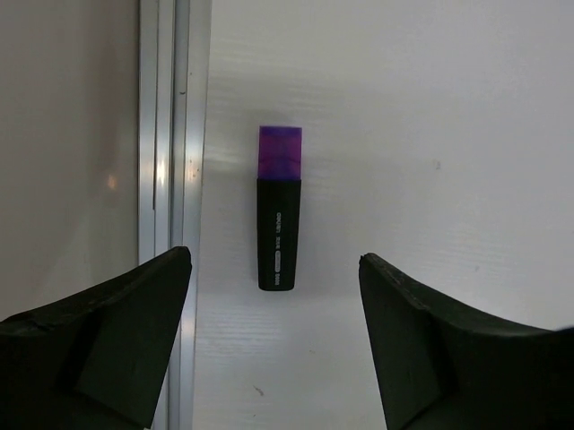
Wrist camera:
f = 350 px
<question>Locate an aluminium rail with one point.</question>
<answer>(170, 134)</answer>
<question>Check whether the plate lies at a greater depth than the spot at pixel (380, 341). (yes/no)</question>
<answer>I'd need a view that shows the plate, and this one doesn't.</answer>
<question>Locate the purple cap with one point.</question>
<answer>(280, 153)</answer>
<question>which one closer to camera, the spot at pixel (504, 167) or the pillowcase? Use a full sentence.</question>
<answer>I can't find the pillowcase in this picture.</answer>
